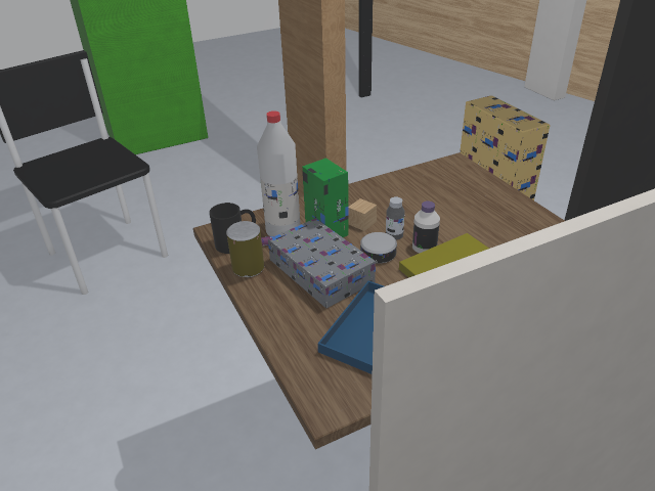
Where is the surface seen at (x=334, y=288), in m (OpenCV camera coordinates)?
(0.014, 0.091, 1.216)

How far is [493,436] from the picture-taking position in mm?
783

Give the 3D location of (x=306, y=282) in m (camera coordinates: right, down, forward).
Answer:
(-0.045, 0.081, 1.260)

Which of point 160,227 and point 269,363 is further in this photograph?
point 160,227

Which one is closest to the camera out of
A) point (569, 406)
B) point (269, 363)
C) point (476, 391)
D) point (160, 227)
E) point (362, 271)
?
point (476, 391)

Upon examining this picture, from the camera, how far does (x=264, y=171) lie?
52.76 inches

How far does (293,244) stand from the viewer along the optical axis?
4.315 ft

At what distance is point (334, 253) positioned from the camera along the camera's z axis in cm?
128.6

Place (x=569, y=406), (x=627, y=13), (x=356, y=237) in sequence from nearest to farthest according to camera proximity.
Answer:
(x=569, y=406), (x=356, y=237), (x=627, y=13)

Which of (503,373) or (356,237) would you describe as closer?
(503,373)

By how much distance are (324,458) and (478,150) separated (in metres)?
1.632

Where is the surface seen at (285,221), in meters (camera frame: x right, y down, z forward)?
(-0.103, -0.058, 1.411)

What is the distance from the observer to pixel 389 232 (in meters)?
1.418

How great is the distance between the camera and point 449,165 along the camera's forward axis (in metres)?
1.723

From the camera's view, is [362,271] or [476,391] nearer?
[476,391]

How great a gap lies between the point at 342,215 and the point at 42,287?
1707 mm

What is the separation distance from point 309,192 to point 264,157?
5.62 inches

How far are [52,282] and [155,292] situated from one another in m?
0.473

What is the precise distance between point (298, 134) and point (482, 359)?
2246 millimetres

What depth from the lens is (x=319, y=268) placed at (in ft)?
4.080

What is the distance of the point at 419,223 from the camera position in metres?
1.335

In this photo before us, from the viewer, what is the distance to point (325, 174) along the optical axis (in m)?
1.333

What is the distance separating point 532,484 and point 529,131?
6.035 ft
